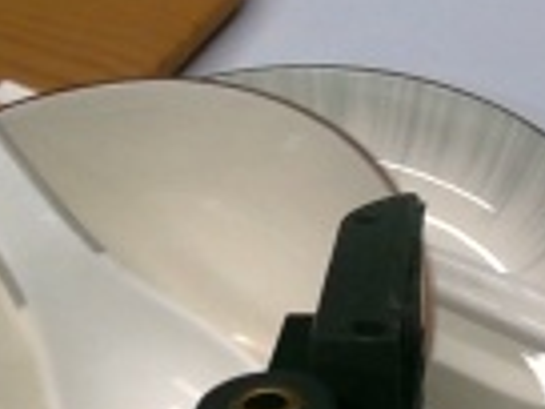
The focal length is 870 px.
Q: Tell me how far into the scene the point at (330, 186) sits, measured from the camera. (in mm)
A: 176 mm
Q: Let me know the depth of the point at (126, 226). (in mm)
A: 194 mm
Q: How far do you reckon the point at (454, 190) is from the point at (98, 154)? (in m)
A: 0.10 m
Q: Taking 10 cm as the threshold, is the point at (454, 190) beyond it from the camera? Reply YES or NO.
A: YES
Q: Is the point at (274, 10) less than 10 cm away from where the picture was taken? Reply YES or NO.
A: NO
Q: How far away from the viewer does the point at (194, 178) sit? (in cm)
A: 20 cm
